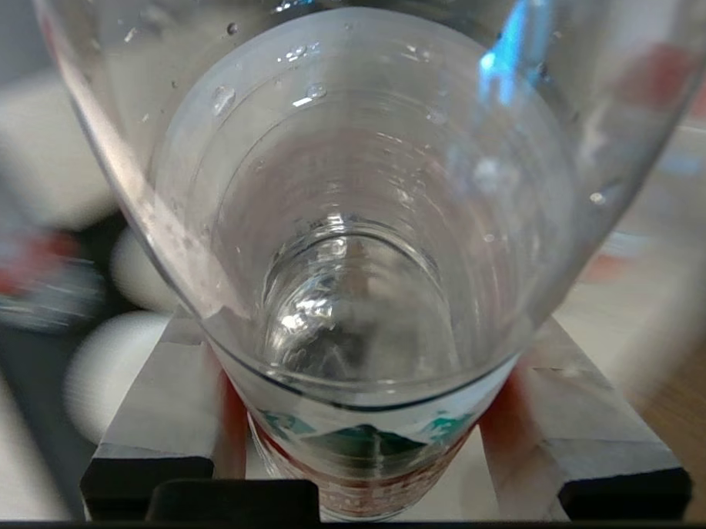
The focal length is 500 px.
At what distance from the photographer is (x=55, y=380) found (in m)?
0.363

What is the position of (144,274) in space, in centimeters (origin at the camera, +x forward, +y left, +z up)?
(41.4, 17.8, -0.8)

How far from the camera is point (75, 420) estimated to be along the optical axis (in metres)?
0.349

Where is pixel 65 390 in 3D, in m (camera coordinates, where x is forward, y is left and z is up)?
(0.360, 0.217, -0.095)

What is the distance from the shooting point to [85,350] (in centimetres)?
37.7

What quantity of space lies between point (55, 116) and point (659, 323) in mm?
627

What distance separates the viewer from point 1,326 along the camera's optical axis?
0.381 metres

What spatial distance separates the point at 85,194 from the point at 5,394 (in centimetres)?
20.1

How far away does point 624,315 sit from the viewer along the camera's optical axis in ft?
1.484

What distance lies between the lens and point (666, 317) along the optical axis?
453 millimetres

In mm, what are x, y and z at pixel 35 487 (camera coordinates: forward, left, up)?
(319, 215, -152)

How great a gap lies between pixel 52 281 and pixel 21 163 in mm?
169

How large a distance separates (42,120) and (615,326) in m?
0.601

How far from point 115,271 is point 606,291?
42.9cm

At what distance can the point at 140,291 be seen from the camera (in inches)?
15.98

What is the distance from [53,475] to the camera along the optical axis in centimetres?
32.5

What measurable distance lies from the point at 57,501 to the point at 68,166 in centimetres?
32.3

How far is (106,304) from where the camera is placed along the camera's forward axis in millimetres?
399

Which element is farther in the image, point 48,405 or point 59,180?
point 59,180

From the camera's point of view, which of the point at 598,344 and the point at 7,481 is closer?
the point at 7,481
